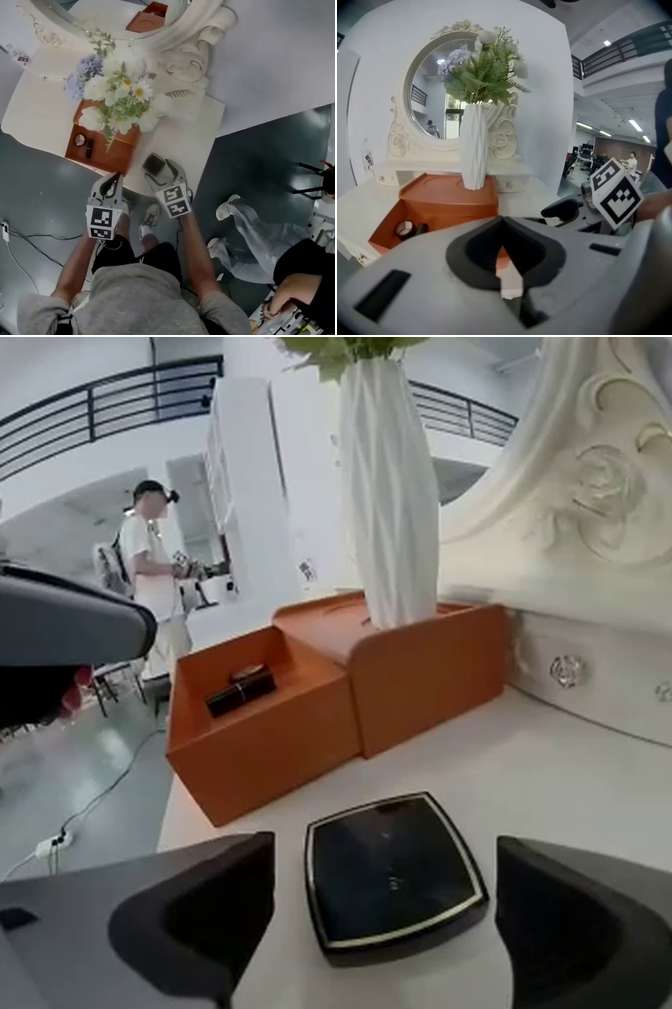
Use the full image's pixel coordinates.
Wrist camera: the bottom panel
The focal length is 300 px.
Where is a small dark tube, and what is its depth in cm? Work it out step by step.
Position in the image: (242, 693)
Opposite edges: (206, 706), (269, 675)
Size in pixels = sqrt((269 - 206)^2 + (706 - 675)^2) = 70 px
True size ≈ 7.2 cm
Distance = focal length * true size / size in pixels = 300 * 7.2 / 70 = 30.9 cm
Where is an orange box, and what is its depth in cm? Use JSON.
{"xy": [272, 744], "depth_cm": 16.2}
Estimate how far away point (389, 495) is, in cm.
18.2
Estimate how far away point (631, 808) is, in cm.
13.0
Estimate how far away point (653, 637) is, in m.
0.15
